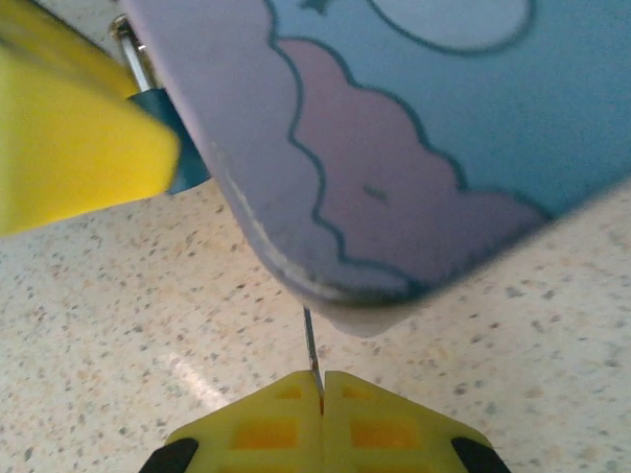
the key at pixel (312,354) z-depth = 14.2cm
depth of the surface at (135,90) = 11.3cm
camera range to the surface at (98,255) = 17.9cm
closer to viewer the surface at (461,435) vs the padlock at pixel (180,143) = the surface at (461,435)
